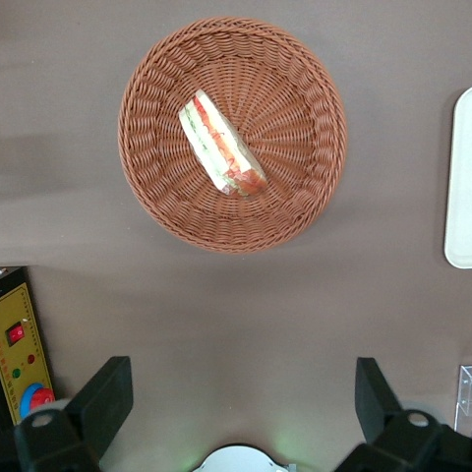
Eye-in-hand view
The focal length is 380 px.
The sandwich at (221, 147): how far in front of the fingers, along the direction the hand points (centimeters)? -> About 30.4 centimeters, forward only.
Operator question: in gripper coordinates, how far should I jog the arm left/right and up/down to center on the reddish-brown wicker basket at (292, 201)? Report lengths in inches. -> In the gripper's own frame, pointing the fingers straight at the reddish-brown wicker basket at (292, 201) calls for a shift of 1.5 inches to the right and 1.8 inches up.
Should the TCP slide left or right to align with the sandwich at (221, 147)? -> Confirmed: left.
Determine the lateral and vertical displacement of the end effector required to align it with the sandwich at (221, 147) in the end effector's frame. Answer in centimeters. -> The sideways and vertical offset from the gripper's axis to the sandwich at (221, 147) is 4.8 centimeters to the left and 11.3 centimeters up.
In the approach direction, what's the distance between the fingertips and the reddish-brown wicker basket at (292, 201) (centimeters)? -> The reddish-brown wicker basket at (292, 201) is 39.1 centimeters ahead.
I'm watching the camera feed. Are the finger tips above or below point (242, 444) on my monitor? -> The finger tips appear above point (242, 444) in the picture.
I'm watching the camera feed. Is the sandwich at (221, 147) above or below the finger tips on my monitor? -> The sandwich at (221, 147) appears above the finger tips in the camera image.
